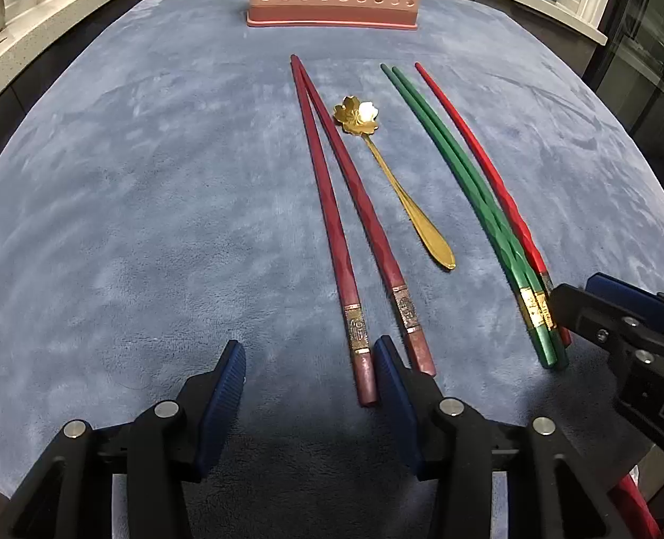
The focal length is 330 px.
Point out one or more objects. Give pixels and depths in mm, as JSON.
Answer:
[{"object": "blue mat", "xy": [136, 213], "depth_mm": 143}]

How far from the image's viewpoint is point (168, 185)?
15.3cm

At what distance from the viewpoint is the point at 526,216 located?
166mm

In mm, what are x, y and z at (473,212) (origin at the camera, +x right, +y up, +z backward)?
(76, 30, -162)

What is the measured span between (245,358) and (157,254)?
64 mm

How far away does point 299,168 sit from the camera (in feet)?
0.539

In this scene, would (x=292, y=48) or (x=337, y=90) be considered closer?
(x=337, y=90)

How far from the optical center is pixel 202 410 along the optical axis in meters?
0.076

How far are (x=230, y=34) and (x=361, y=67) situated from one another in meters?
0.140

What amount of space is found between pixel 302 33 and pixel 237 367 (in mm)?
294

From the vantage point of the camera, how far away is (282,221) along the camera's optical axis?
14.8 cm

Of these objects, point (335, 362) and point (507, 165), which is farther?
point (507, 165)

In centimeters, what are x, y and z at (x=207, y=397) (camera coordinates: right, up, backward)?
(-3.4, -3.6, -8.1)

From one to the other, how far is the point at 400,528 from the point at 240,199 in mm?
161

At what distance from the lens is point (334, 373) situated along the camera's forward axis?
0.391ft

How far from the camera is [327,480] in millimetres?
100

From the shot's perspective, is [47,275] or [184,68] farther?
[184,68]

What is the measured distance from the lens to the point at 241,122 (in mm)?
179
